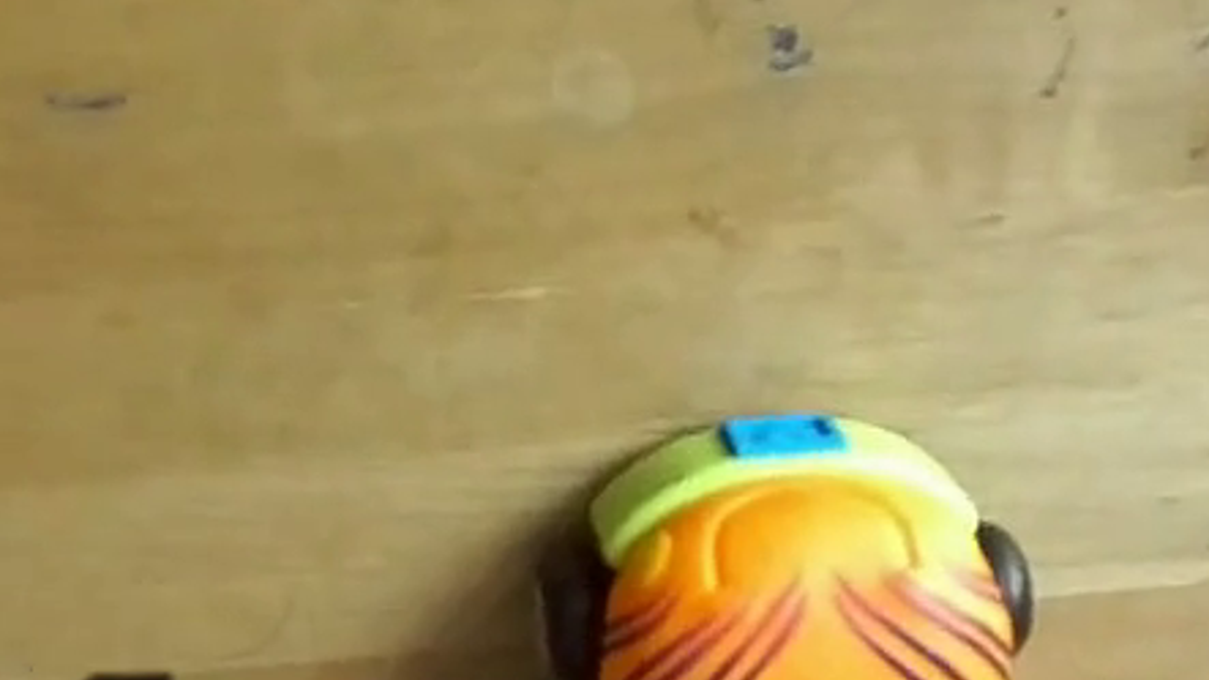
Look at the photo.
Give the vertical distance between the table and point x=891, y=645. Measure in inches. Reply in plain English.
It's 2.3 in up.

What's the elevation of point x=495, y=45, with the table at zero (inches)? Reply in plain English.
It's 0.0 in up.

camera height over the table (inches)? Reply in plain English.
It's 14.3 in up.

